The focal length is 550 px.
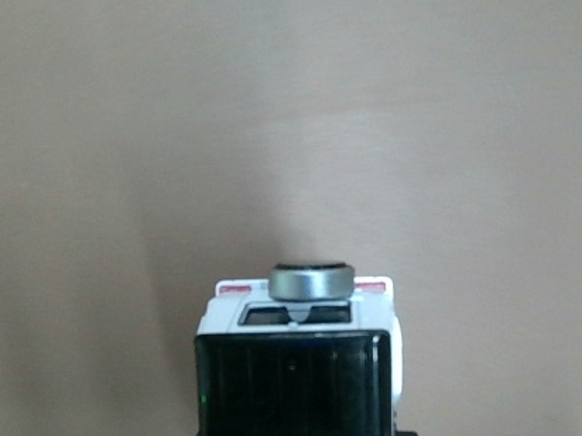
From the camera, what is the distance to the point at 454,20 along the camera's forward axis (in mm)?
229

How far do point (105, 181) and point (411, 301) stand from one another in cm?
13.4

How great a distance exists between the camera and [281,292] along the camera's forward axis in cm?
14.7

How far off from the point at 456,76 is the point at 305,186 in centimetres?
7.9

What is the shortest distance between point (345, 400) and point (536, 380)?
14.7 centimetres

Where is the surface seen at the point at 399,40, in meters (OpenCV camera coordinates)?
(0.045, -0.073, 0.228)

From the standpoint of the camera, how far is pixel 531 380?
0.231 metres

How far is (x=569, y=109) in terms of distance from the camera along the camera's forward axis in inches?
9.08

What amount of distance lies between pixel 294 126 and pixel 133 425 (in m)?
0.139

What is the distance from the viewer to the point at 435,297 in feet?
0.753

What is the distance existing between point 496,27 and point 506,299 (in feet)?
0.383

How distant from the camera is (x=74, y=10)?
0.734 ft

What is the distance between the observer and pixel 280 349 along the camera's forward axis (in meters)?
0.128

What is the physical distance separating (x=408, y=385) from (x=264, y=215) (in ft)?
0.315

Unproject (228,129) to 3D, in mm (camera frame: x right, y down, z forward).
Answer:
(-25, -35, 226)

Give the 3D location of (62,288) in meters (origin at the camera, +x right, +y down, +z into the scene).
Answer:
(-0.090, 0.028, 0.224)

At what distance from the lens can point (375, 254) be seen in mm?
228

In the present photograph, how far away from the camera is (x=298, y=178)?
227 millimetres
